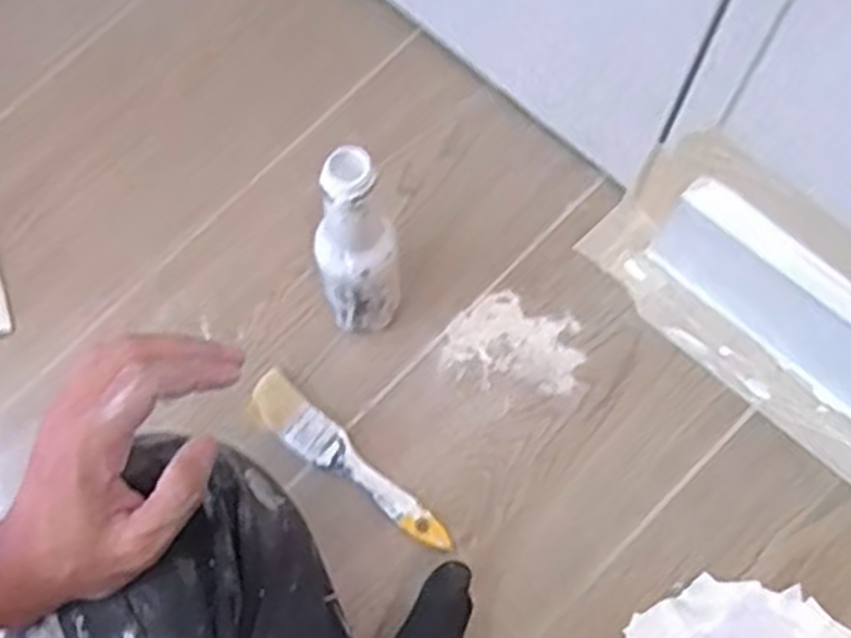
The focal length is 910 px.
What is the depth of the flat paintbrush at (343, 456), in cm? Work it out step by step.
Opposite edges: (256, 382), (444, 552)
Actual size across the view ≈ 18.1 cm
Apparent size = √((444 − 256)² + (552 − 382)²) = 253 px
Depth = focal length × actual size ÷ apparent size = 910 × 18.1 ÷ 253 = 65.1 cm
